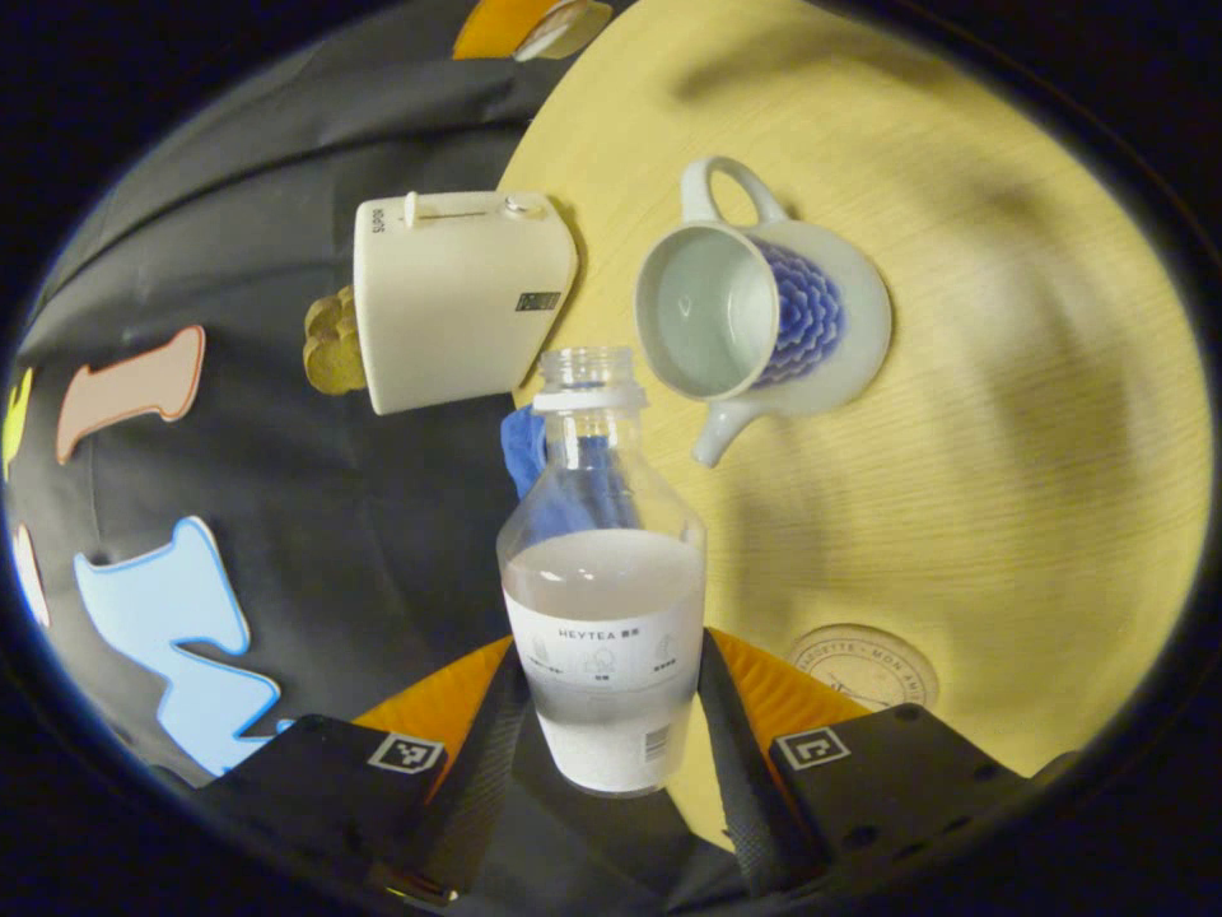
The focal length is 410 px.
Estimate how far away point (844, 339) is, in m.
0.12
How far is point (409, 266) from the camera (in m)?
0.21
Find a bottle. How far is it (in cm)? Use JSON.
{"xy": [598, 545], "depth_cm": 9.7}
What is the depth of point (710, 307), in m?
0.14
